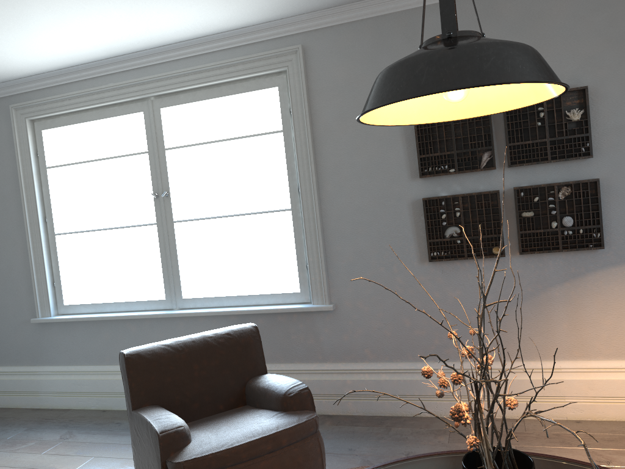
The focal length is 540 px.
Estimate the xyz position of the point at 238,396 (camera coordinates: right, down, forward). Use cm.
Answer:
(-42, 95, 310)

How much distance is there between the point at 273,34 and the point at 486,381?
124 inches

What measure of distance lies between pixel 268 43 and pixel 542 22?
1.76m

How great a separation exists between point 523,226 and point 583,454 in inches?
51.4

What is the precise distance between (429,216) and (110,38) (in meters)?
2.45

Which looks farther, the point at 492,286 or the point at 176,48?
the point at 176,48

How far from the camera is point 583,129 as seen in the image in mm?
3147

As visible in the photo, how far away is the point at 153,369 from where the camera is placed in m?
2.90

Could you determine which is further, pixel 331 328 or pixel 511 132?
pixel 331 328

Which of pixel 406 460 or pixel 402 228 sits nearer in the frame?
pixel 406 460

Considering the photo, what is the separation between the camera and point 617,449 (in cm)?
289

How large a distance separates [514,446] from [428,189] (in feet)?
5.26

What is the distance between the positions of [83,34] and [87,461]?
2.76 meters

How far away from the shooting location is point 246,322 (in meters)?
3.99

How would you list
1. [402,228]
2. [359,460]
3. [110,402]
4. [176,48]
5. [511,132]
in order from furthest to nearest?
[110,402]
[176,48]
[402,228]
[511,132]
[359,460]

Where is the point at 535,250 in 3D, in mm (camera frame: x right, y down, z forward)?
(1363, 120, 3306)

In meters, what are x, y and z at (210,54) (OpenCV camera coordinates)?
(-0.74, -1.28, 3.92)

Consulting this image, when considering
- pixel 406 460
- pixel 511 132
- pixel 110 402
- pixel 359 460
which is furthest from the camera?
pixel 110 402

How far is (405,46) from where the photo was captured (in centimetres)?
349

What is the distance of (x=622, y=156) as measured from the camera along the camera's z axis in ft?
10.3

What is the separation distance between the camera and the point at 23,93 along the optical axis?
176 inches

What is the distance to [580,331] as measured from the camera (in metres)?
3.29

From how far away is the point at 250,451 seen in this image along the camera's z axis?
7.92ft
